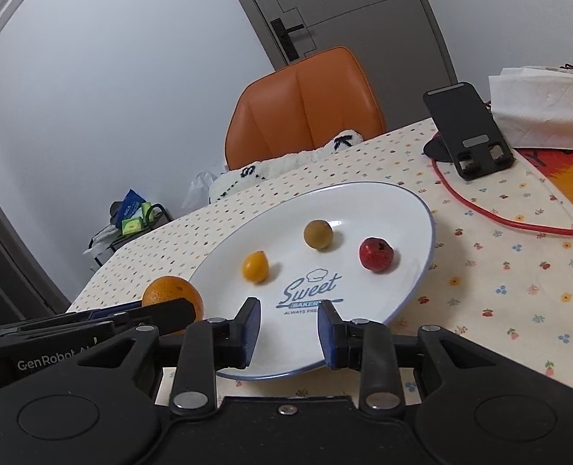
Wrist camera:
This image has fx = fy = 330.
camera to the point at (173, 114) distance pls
5.6 ft

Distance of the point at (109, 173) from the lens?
6.3 ft

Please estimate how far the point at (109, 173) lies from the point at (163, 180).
1.3 ft

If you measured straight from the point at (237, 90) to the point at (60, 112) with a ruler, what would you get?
4.1 ft

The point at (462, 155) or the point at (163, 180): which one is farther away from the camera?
the point at (163, 180)

